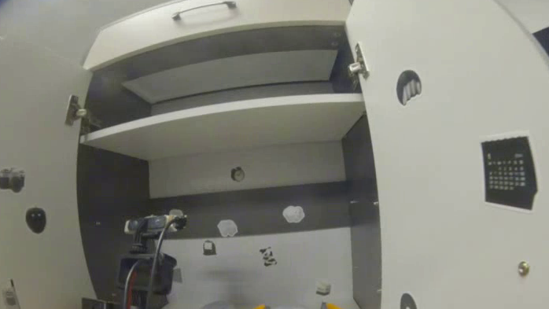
Operator: How far does the camera sit from point (276, 53)? I need it in centimeters.
Robot: 49.6 cm
Operator: Please give distance of point (307, 232) from point (174, 78). I need it in centimeters.
Robot: 52.6 cm
Operator: Do you have the shoe cabinet in sight? Write 1 for yes and 0 for no.
Robot: 1
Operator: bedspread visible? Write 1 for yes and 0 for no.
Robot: 0
